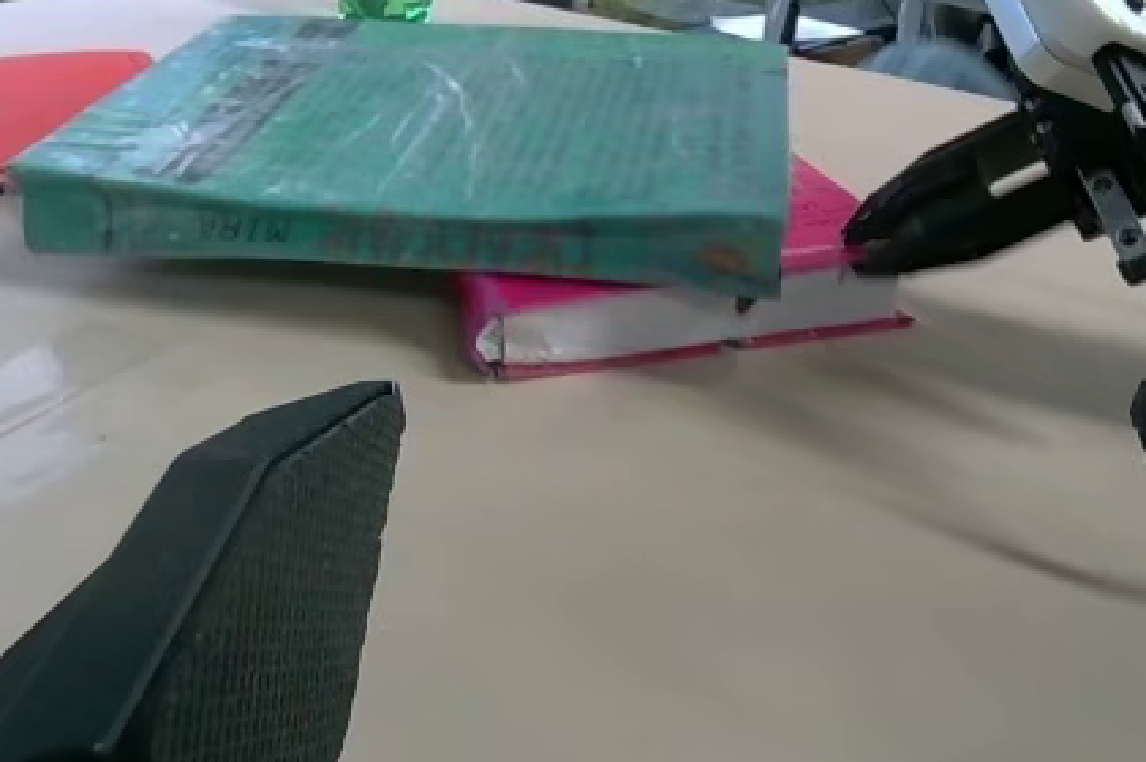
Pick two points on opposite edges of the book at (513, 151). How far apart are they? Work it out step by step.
True span ≈ 23.8 cm
Edges: (69, 124), (789, 169)
Span in pixels = √((789 − 69)² + (169 − 124)²) = 721 px
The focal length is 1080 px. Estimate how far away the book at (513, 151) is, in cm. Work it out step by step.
Distance from the camera = focal length × true span / span in pixels = 1080 × 23.8 / 721 = 35.7 cm
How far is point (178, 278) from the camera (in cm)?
34.9
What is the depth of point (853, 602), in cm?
24.6
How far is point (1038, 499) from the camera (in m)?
0.29
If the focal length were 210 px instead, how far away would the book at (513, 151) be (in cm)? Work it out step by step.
Distance from the camera = focal length × true span / span in pixels = 210 × 23.8 / 721 = 6.9 cm
